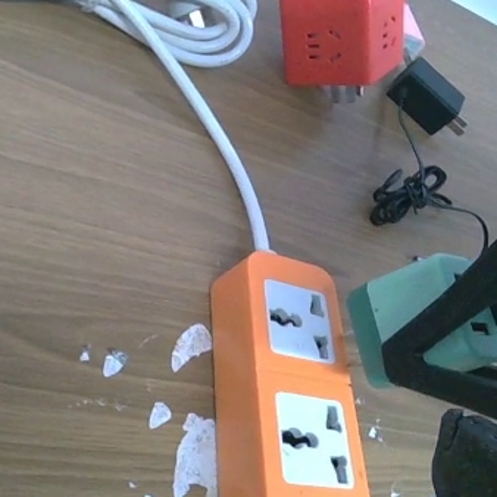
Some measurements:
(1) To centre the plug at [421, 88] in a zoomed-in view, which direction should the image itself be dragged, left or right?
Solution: Left
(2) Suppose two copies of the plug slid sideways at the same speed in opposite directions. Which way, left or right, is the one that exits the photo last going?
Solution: Left
